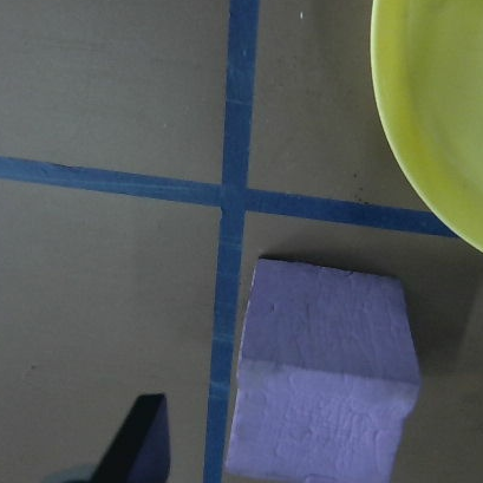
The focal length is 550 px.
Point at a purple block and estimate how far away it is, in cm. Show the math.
Pixel: (327, 371)
Edges: (238, 365), (418, 388)
Apparent size = √((418 - 238)² + (388 - 365)²) = 181 px
Actual size ≈ 6.0 cm
Distance = focal length × actual size / apparent size = 550 × 6.0 / 181 = 18.2 cm
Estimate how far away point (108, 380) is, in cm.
27.2
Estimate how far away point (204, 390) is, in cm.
27.0
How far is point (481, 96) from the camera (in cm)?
19.0
